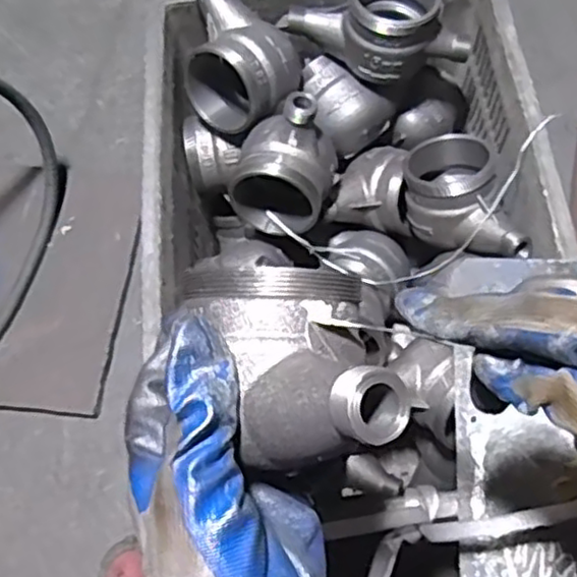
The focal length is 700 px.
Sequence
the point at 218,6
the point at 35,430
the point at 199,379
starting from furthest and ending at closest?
the point at 35,430, the point at 218,6, the point at 199,379

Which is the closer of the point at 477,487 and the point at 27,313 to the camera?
the point at 477,487

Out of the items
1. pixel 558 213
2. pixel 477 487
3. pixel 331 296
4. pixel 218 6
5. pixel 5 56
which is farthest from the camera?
pixel 5 56

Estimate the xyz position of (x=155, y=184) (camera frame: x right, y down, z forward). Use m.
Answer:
(-0.107, -0.083, 0.559)

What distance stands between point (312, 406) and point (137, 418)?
3.82 inches

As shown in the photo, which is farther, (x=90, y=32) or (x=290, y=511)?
(x=90, y=32)

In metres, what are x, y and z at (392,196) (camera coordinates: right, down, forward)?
(0.095, -0.083, 0.633)

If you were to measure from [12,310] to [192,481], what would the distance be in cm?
61.2

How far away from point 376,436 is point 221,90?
48.1 cm

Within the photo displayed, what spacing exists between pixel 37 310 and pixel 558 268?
1.853 ft

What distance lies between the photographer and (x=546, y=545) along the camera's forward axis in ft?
1.45

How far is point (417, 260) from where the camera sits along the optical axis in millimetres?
689

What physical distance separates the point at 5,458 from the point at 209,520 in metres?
0.60

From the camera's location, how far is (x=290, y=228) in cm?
60.9

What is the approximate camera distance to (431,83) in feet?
2.25

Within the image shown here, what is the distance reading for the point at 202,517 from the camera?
0.804ft

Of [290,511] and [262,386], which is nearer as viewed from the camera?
[262,386]

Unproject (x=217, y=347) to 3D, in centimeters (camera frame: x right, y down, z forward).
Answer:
(-2.7, 2.2, 26.1)

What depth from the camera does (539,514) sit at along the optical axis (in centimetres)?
40.0

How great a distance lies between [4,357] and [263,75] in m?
0.44

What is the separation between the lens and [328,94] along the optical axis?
0.64 meters

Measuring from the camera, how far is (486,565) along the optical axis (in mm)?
442

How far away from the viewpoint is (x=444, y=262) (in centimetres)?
60.8
